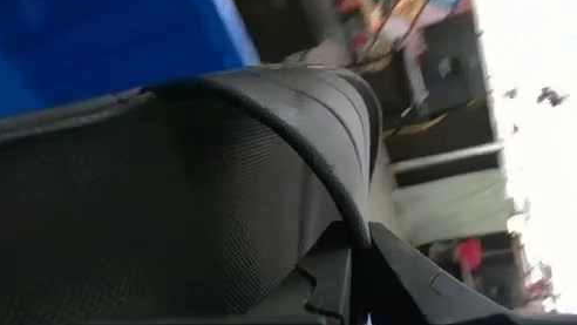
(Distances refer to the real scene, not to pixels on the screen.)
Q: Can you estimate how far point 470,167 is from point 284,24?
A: 10.9 ft
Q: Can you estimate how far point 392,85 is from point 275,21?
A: 3.5 ft
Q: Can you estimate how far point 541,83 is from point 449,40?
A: 6.6 ft
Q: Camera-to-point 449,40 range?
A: 8.7 ft
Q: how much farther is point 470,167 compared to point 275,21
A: 7.1 ft
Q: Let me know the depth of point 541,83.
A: 12.8 ft
